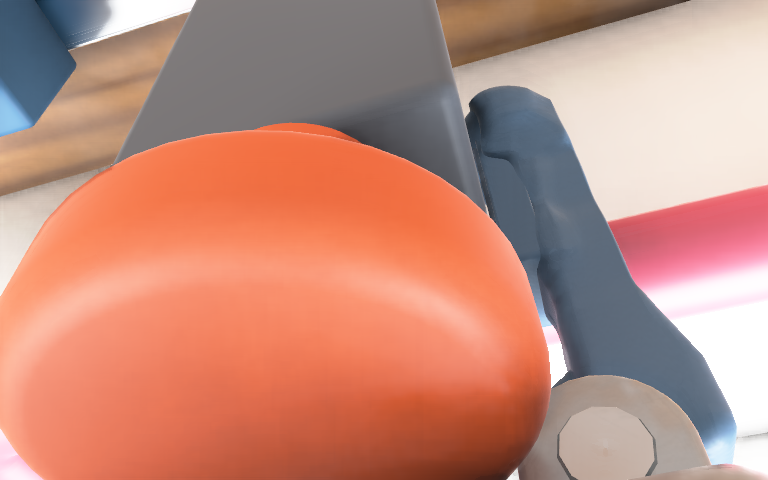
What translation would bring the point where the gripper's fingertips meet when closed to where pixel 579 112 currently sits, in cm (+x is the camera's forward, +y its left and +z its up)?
(6.7, -6.1, 2.6)

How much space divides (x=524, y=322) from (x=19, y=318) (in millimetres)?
33

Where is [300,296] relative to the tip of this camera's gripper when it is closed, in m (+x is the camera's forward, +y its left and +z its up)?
(-0.084, 0.002, -0.015)

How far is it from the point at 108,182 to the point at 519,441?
1.41 inches

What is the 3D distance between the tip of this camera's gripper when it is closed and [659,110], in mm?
102

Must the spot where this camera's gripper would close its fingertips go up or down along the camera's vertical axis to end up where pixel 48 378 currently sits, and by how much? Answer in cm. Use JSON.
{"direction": "down", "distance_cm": 2.1}

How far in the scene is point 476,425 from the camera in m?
0.048

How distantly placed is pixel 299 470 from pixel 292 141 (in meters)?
0.027

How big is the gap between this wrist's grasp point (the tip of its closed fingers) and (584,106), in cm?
9.7

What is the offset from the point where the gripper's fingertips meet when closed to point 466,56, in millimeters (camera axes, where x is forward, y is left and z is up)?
(108, -33, 55)

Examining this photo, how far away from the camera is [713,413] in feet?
0.211

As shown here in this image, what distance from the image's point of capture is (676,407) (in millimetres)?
64

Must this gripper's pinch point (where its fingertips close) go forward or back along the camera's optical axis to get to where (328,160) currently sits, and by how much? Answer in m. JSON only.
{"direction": "back", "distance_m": 0.081}

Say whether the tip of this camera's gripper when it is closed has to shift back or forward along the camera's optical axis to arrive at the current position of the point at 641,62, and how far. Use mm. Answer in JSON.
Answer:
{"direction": "forward", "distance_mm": 77}

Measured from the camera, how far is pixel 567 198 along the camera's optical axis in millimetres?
94

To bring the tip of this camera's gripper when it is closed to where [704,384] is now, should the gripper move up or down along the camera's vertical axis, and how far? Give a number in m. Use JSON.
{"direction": "down", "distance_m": 0.027}

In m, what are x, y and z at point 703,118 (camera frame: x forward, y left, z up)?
(0.171, -0.086, 0.033)

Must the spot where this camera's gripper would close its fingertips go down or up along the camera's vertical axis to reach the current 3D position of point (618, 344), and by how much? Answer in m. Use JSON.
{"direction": "down", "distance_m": 0.024}

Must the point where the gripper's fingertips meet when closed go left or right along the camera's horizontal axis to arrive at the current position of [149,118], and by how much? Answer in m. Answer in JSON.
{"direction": "left", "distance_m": 0.026}

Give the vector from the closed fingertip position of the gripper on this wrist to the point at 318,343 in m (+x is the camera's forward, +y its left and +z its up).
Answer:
(-0.082, 0.002, -0.018)
